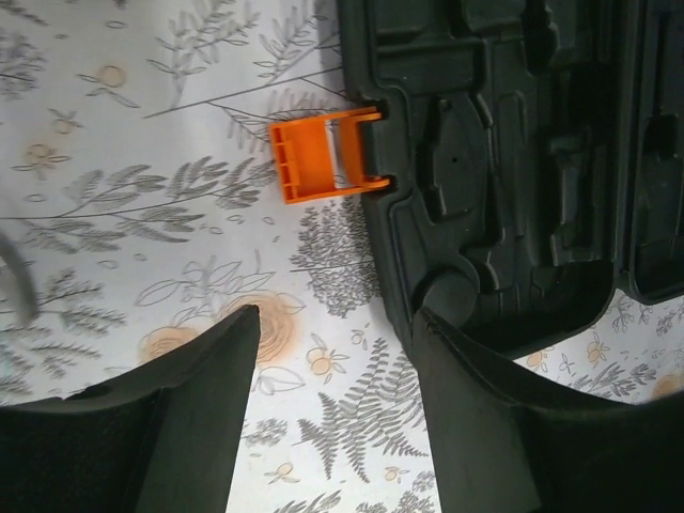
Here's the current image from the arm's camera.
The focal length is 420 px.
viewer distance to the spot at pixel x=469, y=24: 7.1 inches
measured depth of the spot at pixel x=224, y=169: 7.3 inches
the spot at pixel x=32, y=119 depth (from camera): 6.2 inches
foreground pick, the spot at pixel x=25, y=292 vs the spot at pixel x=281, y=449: The spot at pixel x=25, y=292
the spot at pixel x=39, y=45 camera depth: 6.0 inches
